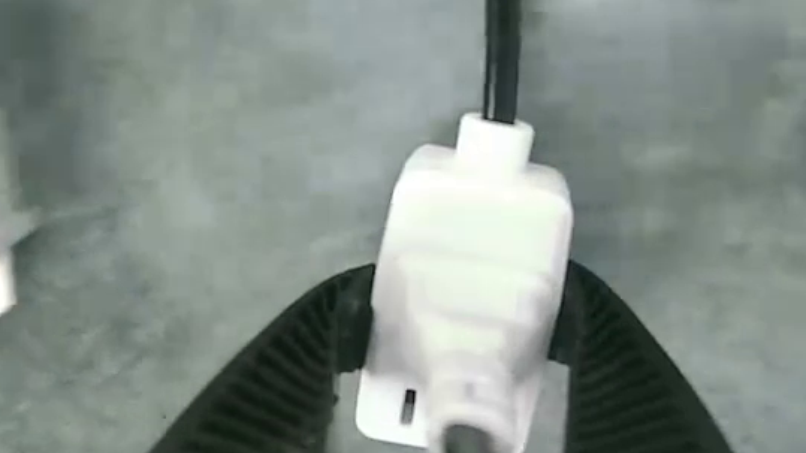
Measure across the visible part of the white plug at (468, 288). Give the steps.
Real size ≈ 3.2 cm
Endpoints: (375, 271), (557, 305)
Size in the image = √((557 − 375)² + (305 − 271)²) = 185 px
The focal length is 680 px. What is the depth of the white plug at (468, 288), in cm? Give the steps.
Distance from the camera = focal length × real size ÷ size in the image = 680 × 3.2 ÷ 185 = 11.8 cm
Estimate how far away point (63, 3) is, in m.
0.13
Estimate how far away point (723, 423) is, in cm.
14.2
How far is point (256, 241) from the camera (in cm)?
13.7
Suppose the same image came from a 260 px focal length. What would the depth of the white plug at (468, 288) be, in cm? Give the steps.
Distance from the camera = focal length × real size ÷ size in the image = 260 × 3.2 ÷ 185 = 4.5 cm
